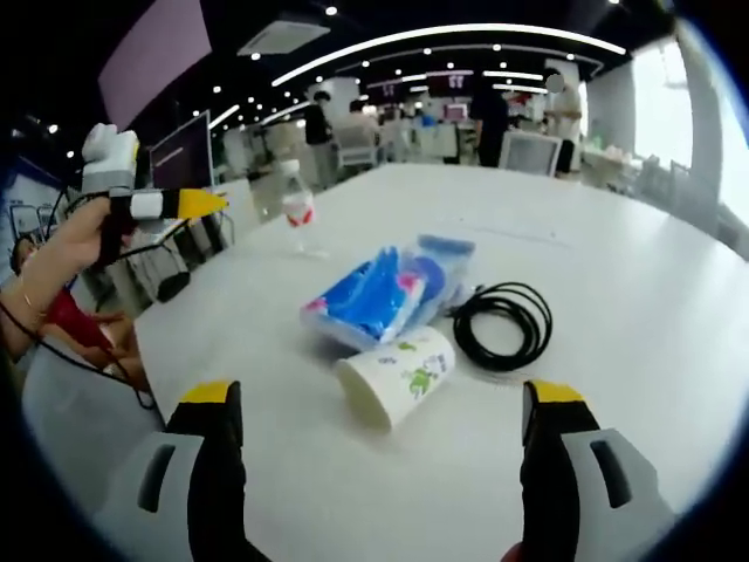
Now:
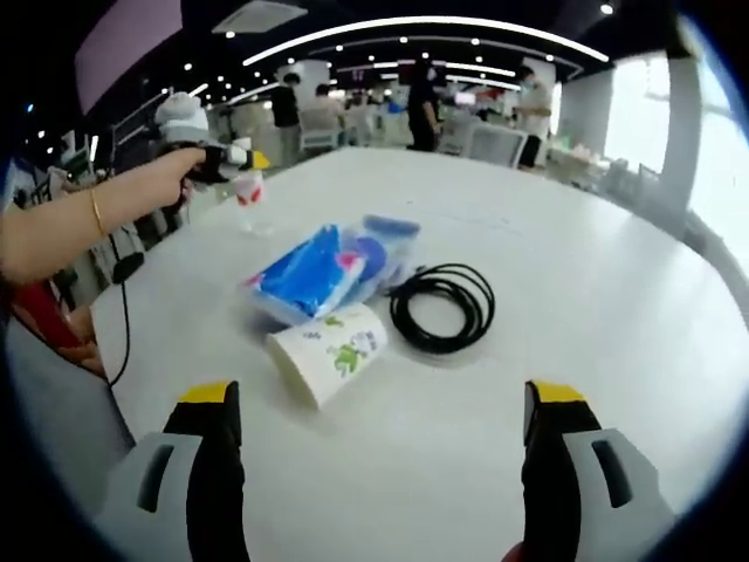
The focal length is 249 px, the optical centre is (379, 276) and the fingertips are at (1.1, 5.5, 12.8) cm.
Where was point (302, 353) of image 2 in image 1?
[378, 377]
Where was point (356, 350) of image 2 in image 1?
[428, 373]
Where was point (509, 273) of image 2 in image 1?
[560, 286]
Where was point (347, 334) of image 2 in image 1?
[419, 357]
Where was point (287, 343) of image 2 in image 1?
[362, 369]
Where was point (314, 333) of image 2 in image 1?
[388, 358]
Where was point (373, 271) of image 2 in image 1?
[434, 291]
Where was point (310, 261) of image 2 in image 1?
[373, 284]
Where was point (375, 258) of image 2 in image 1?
[434, 278]
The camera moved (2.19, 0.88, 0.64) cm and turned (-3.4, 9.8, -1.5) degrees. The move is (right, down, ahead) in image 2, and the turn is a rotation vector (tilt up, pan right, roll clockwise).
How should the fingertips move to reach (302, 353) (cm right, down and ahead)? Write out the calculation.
Same point in image 1: (378, 377)
Lens distortion: too large to triangulate
Depth by eye: about 15.1 cm
Right of the camera: about -5.0 cm
Down from the camera: about 5.0 cm
Offset = (right, down, depth) - fingertips = (-5.0, 5.0, 15.1) - (1.1, 5.5, 12.8) = (-6.1, -0.5, 2.3) cm
Would the fingertips close on that exact spot? no
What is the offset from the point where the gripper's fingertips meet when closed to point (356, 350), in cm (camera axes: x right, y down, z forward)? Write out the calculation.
Same point in image 1: (428, 373)
Lens distortion: too large to triangulate
Depth by eye: about 17.5 cm
Right of the camera: about -1.7 cm
Down from the camera: about 5.4 cm
Offset = (right, down, depth) - fingertips = (-1.7, 5.4, 17.5) - (1.1, 5.5, 12.8) = (-2.8, -0.1, 4.7) cm
Would the fingertips close on that exact spot? no
